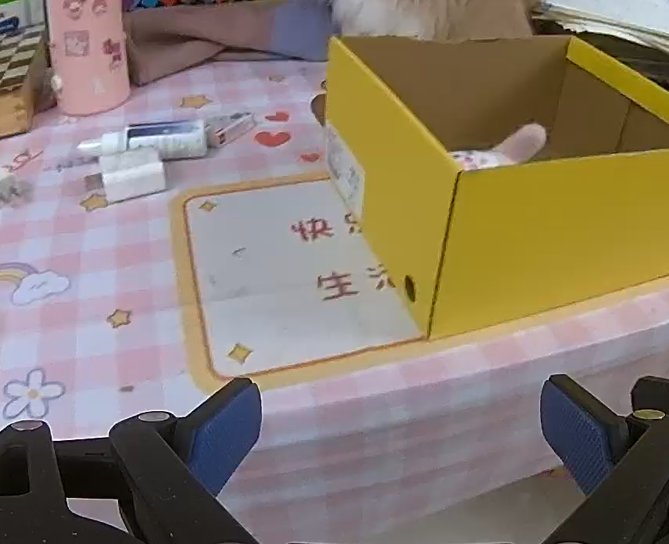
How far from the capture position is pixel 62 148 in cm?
52.7

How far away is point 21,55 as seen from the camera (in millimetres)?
603

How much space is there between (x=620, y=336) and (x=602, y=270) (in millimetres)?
46

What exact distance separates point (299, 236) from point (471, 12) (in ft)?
1.123

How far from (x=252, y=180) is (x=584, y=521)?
0.447m

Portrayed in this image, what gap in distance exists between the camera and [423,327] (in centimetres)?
35.1

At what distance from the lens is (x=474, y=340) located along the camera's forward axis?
1.150ft

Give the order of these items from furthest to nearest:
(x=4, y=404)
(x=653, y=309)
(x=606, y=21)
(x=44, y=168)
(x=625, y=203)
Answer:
(x=606, y=21)
(x=44, y=168)
(x=653, y=309)
(x=625, y=203)
(x=4, y=404)

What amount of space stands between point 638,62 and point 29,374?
0.779m

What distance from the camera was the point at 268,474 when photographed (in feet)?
1.096

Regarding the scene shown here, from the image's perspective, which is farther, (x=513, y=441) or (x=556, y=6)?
(x=556, y=6)

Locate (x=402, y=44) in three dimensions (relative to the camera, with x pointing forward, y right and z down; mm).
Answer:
(445, 52, -184)

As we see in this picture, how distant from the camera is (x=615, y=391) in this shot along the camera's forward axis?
391 mm

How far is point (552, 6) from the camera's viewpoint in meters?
0.626

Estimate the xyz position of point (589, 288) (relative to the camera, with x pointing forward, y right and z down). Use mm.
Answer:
(369, 172, 12)

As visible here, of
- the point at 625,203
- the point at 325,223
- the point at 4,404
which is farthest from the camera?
the point at 325,223

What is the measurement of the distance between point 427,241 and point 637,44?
55.7 cm

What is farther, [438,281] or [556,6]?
[556,6]

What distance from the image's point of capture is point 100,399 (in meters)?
0.307

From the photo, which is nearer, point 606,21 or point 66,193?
point 66,193

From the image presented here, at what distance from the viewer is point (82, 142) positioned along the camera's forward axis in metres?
0.533

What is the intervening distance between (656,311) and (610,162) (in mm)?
140

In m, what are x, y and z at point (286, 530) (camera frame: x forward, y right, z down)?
(0.388, -0.038, 0.184)
